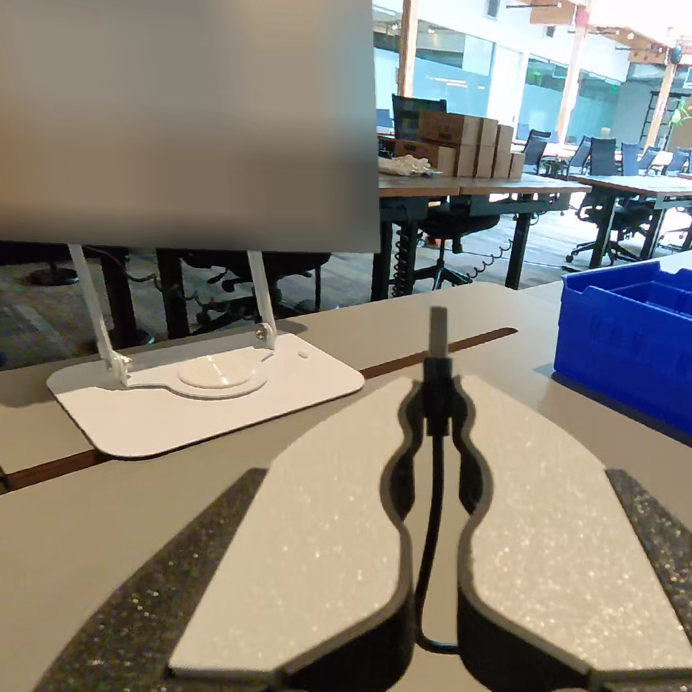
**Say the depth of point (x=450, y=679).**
~220 mm

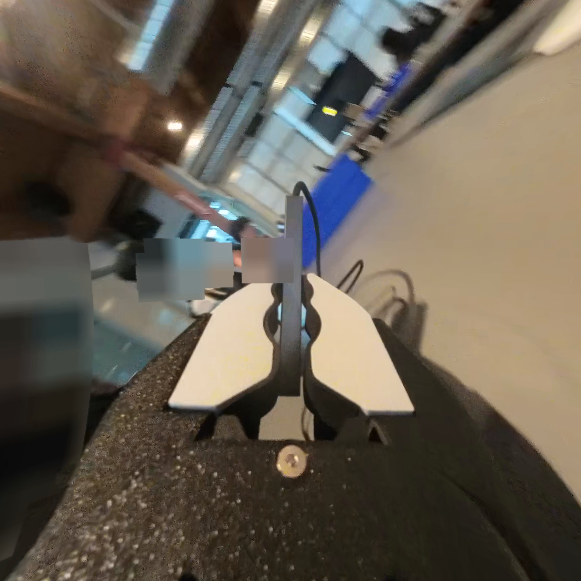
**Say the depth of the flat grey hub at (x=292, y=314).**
~120 mm

